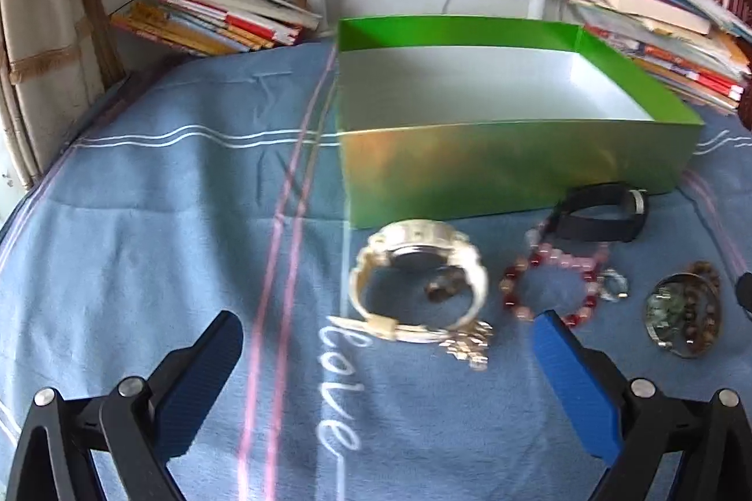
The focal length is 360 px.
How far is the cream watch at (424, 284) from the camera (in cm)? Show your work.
Actual size ≈ 6.0 cm
Opposite edges: (407, 342), (444, 222)
Apparent size = √((444 − 407)² + (342 − 222)²) = 126 px
Distance from the camera = focal length × actual size ÷ apparent size = 360 × 6.0 ÷ 126 = 17.1 cm
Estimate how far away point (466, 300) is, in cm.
18.6
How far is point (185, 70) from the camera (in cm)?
42.3
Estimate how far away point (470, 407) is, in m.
0.146
